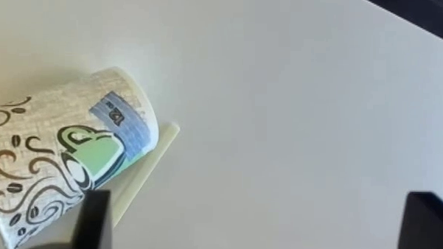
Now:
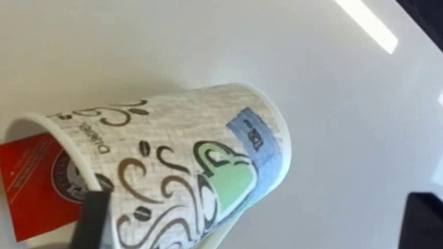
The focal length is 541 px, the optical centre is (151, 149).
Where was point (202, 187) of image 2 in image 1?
[66, 161]
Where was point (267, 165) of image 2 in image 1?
[131, 134]
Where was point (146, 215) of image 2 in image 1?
[18, 188]
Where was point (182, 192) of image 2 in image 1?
[48, 167]
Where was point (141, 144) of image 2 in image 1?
[13, 138]
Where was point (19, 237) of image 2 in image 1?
out of view
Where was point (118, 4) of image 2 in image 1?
[10, 21]
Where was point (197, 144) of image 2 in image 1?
[61, 130]
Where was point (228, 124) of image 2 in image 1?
[91, 108]
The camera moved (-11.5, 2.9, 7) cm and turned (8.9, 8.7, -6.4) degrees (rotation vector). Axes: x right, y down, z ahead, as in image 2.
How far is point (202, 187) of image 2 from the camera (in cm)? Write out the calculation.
In image 1: (66, 161)
Lens distortion: small
Without the rotation = (66, 161) rotated by (-8.9, -8.7, 6.4) degrees = (-29, 233)
Disparity in x = -29 - 202 = -231 px
Pixels from centre = -29 - 151 = -180 px
Depth = (focal length × move right - pixels from centre × move ahead) / disparity = (541 × (-11.5) - (-180) × 7) / (-231) = (-6221.5 - (-1260)) / (-231) = -4961.5 / (-231) = 21.5 cm
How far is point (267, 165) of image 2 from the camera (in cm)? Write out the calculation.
In image 1: (131, 134)
Lens distortion: small
Without the rotation = (131, 134) rotated by (-8.9, -8.7, 6.4) degrees = (44, 212)
Disparity in x = 44 - 267 = -223 px
Pixels from centre = 44 - 151 = -107 px
Depth = (focal length × move right - pixels from centre × move ahead) / disparity = (541 × (-11.5) - (-107) × 7) / (-223) = (-6221.5 - (-749)) / (-223) = -5472.5 / (-223) = 24.5 cm
